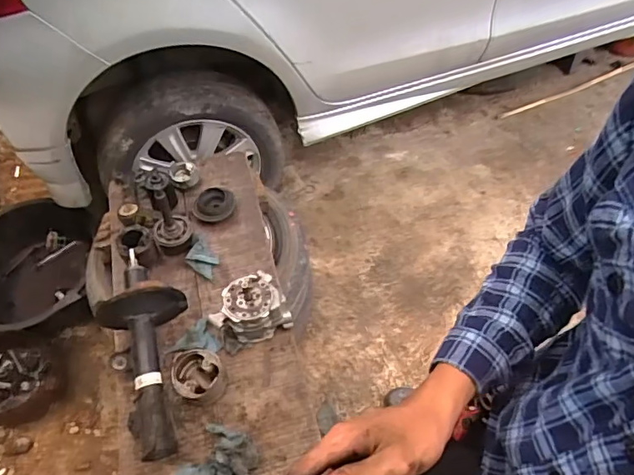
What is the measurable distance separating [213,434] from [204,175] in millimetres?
608

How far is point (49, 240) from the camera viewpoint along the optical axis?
1622mm

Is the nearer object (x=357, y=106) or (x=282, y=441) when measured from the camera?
(x=282, y=441)

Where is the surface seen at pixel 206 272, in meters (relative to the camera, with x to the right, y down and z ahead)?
(-0.237, 0.074, 1.049)

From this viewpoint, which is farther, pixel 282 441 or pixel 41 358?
pixel 41 358

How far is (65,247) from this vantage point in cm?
165.2

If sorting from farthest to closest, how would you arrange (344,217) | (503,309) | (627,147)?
1. (344,217)
2. (503,309)
3. (627,147)

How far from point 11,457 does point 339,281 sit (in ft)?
3.40

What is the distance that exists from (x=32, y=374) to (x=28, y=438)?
0.593 ft

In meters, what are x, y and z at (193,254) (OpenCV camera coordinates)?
(-0.261, 0.036, 1.038)

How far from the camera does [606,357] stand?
33.1 cm

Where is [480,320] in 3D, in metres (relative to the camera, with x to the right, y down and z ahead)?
(0.143, 0.073, 0.431)

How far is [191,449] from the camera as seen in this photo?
2.778 feet

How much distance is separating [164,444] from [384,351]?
823mm

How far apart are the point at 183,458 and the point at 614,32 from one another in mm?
1924

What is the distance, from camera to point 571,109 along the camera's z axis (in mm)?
1968

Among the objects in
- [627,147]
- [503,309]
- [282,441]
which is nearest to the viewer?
[627,147]

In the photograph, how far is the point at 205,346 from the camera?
0.95 metres

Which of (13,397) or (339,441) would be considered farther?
(13,397)

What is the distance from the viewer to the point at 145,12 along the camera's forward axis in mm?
1169

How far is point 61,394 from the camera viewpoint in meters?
1.36

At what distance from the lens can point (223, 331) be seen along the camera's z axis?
0.94 m

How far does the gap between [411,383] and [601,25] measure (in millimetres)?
1379
